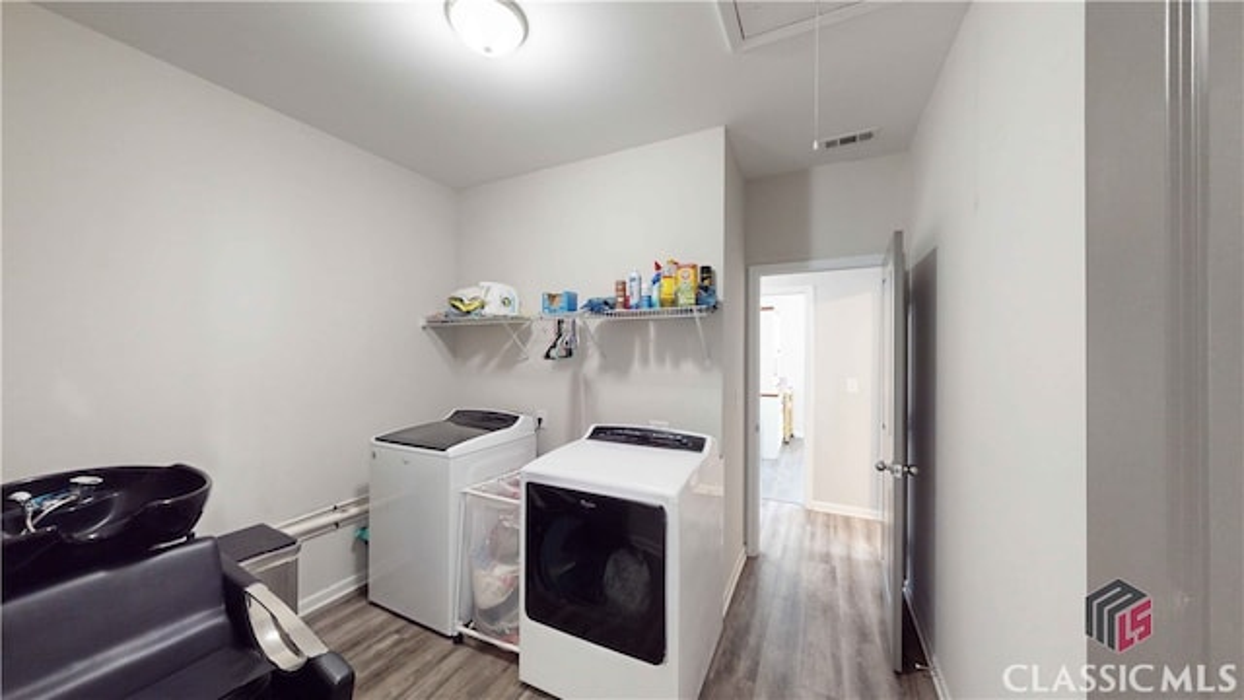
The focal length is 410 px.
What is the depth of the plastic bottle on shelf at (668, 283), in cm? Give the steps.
Endpoints: (669, 259), (667, 308)
True size ≈ 25.4 cm
Apparent size = √((669 − 667)² + (308 − 259)²) = 49 px
Depth = focal length × true size ÷ apparent size = 410 × 25.4 ÷ 49 = 212.5 cm
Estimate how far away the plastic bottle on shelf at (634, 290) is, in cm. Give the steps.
Endpoints: (635, 270), (635, 309)
True size ≈ 21.0 cm
Apparent size = 309 − 270 = 39 px
Depth = focal length × true size ÷ apparent size = 410 × 21.0 ÷ 39 = 220.8 cm
